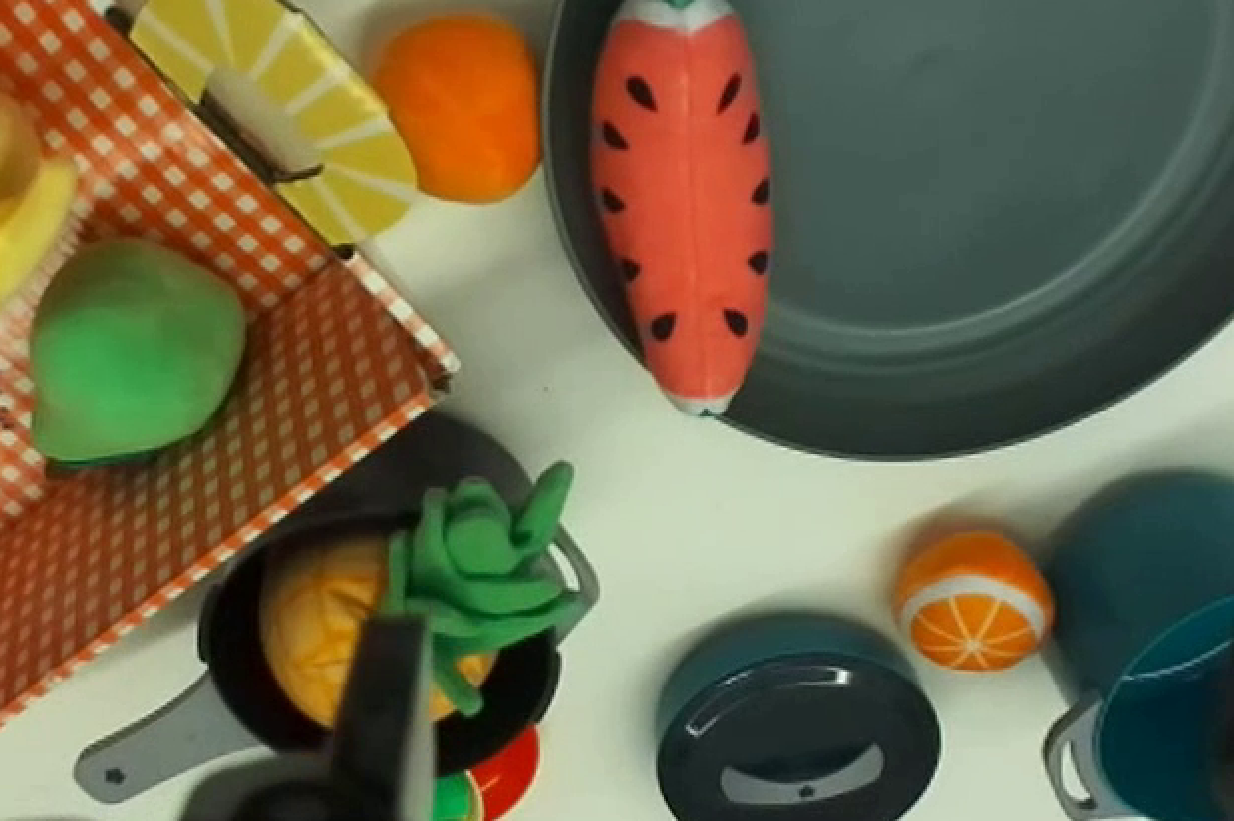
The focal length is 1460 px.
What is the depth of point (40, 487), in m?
0.52
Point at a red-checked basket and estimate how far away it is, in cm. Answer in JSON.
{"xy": [128, 541], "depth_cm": 46.7}
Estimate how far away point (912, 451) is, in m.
0.51
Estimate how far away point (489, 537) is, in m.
0.41
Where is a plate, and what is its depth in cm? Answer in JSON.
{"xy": [1023, 26], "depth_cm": 45.7}
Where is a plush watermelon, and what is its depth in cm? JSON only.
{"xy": [690, 192], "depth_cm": 42.7}
